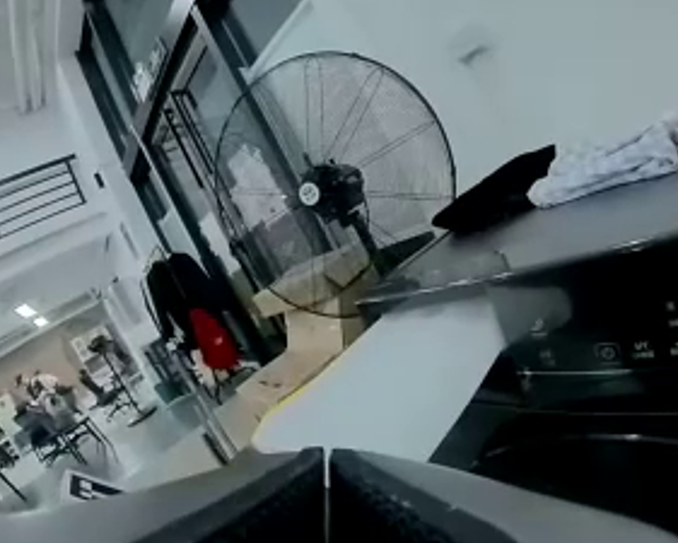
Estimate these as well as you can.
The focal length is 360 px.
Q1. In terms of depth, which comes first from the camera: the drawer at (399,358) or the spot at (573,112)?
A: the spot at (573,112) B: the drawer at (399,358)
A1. B

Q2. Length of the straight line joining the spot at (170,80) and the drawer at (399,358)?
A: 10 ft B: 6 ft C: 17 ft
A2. A

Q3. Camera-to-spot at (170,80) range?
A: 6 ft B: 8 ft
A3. B

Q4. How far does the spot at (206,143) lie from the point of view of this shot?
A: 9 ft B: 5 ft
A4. A

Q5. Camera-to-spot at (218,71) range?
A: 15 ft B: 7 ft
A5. B

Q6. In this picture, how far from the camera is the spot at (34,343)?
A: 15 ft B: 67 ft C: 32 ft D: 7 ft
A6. A

